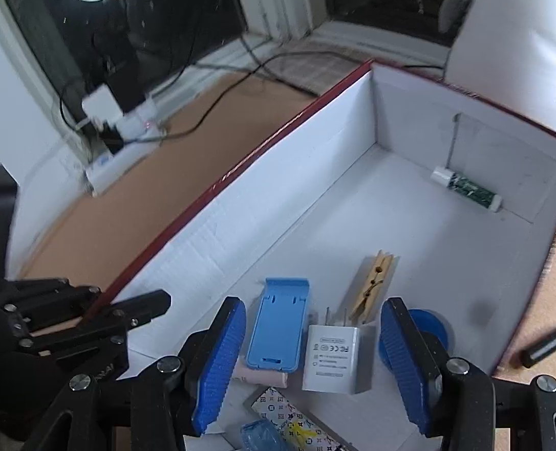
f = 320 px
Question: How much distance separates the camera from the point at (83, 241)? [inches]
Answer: Roughly 14.1 in.

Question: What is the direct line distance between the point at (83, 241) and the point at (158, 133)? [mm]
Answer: They're about 185 mm apart.

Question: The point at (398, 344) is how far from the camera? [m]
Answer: Estimated at 0.089 m.

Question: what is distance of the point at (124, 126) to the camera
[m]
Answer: Roughly 0.390 m.

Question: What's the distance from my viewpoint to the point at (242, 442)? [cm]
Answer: Looks like 18.5 cm.

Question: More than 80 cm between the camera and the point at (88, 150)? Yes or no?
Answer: No

